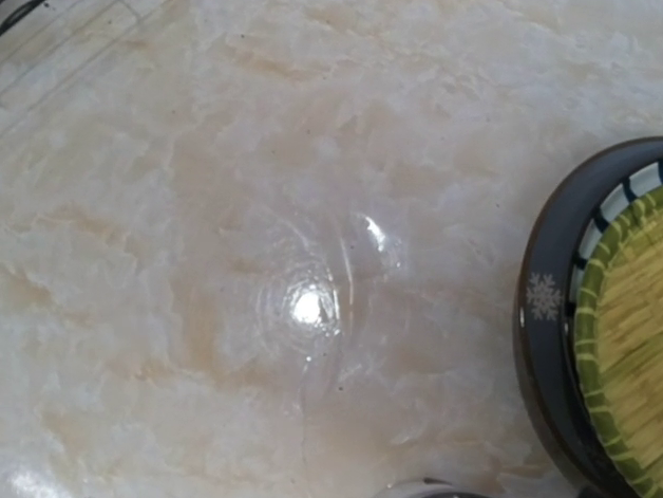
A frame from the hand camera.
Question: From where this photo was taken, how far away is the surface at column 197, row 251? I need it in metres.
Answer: The surface at column 197, row 251 sits about 0.291 metres away.

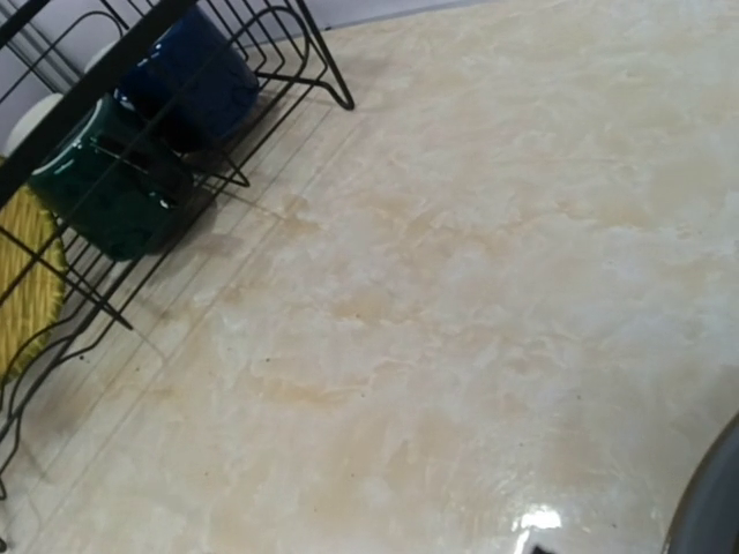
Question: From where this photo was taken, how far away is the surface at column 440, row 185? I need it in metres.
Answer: The surface at column 440, row 185 sits about 0.341 metres away.

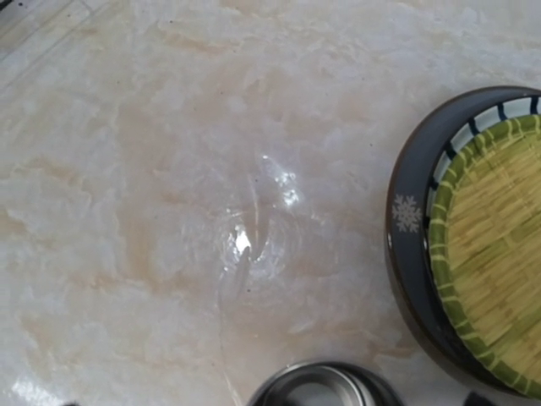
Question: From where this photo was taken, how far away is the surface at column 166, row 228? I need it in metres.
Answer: The surface at column 166, row 228 sits about 0.287 metres away.

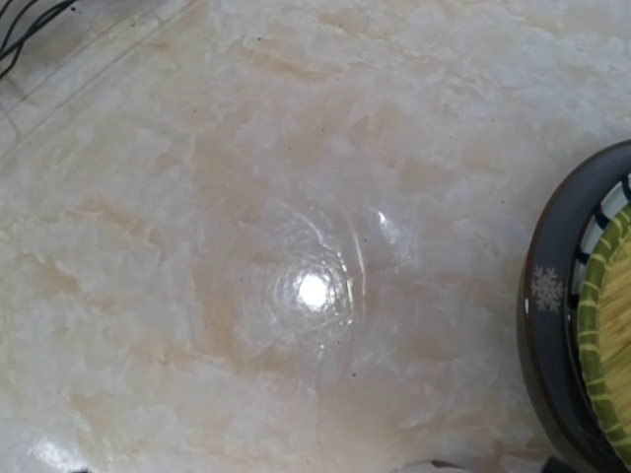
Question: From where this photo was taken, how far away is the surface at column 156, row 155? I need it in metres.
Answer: The surface at column 156, row 155 sits about 0.312 metres away.

